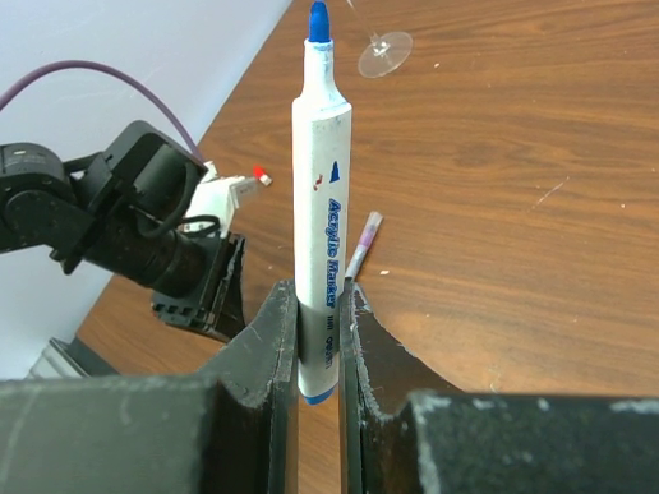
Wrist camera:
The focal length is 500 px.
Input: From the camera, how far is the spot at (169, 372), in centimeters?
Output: 58.5 centimeters
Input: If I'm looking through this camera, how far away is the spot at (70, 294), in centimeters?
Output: 76.2 centimeters
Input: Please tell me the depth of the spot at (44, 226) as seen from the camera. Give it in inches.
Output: 13.8 inches
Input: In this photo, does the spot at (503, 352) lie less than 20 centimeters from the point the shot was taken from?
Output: No
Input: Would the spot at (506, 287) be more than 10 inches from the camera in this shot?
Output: Yes
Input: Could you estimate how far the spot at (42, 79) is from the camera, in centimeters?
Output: 67.0 centimeters
